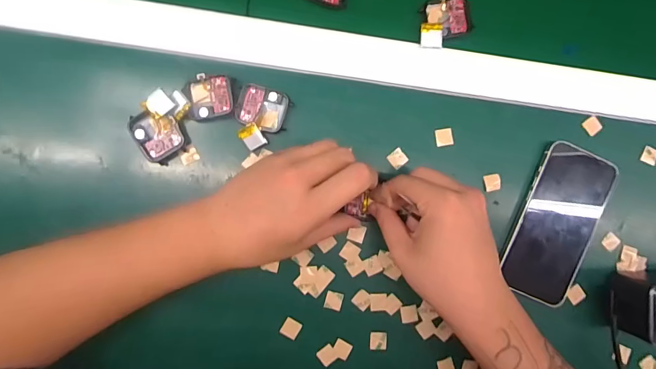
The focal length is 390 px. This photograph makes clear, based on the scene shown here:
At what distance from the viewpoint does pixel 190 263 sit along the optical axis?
29.2 centimetres

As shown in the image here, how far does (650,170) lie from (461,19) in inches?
9.42

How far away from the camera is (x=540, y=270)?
1.193ft

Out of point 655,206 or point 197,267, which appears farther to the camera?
point 655,206

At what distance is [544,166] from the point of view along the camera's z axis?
0.361 m

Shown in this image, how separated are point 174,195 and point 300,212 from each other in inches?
5.36

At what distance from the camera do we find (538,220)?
359 millimetres

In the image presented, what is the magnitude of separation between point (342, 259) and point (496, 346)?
141 millimetres

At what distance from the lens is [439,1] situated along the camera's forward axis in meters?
0.357

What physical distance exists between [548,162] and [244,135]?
28.1 centimetres

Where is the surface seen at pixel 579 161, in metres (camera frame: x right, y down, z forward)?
(0.239, -0.022, 0.368)

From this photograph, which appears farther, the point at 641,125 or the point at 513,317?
the point at 641,125

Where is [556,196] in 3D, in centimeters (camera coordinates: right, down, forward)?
(21.2, 1.2, 36.2)

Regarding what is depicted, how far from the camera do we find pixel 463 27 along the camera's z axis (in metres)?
0.361

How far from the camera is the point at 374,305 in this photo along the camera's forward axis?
36.0cm

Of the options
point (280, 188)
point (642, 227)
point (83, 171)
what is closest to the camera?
point (280, 188)

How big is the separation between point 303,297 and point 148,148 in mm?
188

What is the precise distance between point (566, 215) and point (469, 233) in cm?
15.3

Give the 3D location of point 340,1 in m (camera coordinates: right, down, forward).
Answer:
(0.012, -0.166, 0.353)

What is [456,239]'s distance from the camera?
268 mm

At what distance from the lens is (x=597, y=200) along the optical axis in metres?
0.364

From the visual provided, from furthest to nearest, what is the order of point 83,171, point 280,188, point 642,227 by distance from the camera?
point 642,227 > point 83,171 > point 280,188

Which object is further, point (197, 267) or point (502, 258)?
point (502, 258)
